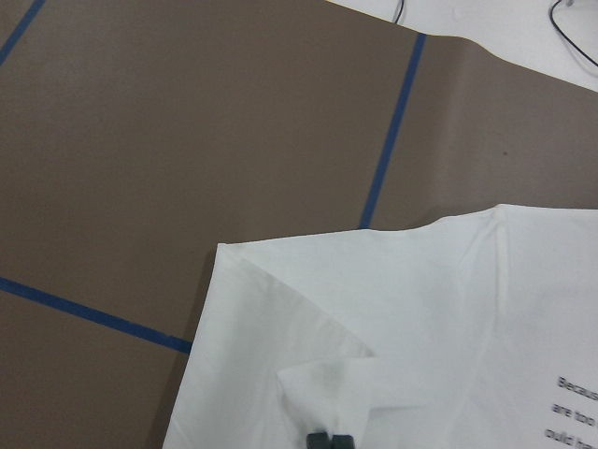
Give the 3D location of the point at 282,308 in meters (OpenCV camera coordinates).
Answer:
(-0.015, 0.073, 0.388)

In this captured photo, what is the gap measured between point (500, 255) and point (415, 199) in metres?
0.098

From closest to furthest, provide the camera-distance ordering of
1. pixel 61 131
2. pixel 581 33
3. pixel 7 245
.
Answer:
pixel 7 245 < pixel 61 131 < pixel 581 33

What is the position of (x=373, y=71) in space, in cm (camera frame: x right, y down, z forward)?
(8.0, -16.9, 47.2)

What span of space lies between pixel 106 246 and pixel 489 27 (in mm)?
598

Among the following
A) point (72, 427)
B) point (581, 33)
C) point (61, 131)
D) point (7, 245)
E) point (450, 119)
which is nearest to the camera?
point (72, 427)

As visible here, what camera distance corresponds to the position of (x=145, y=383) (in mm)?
360

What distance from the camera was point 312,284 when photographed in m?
0.397

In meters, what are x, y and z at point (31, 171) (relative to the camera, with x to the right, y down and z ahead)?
(-0.249, -0.051, 0.403)

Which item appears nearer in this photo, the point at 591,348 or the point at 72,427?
the point at 72,427

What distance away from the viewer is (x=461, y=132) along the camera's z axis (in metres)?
0.460

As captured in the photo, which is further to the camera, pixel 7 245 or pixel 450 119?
pixel 450 119

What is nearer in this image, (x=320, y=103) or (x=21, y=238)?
(x=21, y=238)

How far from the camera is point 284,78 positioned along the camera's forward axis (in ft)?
1.506

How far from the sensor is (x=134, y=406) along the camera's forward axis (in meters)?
0.354

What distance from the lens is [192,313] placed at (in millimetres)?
380

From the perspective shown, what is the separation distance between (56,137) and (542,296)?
48.9 cm

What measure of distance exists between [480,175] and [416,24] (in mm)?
293

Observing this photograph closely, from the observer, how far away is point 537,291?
16.37 inches

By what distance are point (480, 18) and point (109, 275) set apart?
0.612m

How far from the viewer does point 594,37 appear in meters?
0.647

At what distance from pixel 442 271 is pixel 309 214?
0.449 feet

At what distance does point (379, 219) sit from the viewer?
1.388ft
